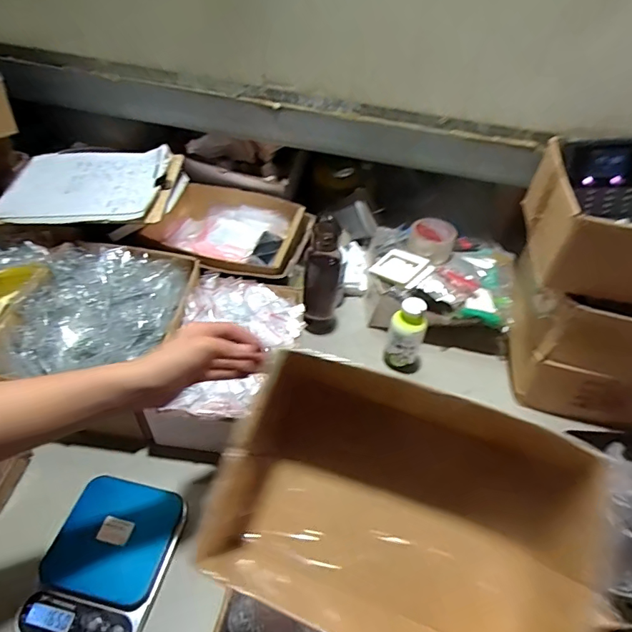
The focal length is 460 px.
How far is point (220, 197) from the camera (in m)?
0.914
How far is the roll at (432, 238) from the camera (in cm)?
94.3
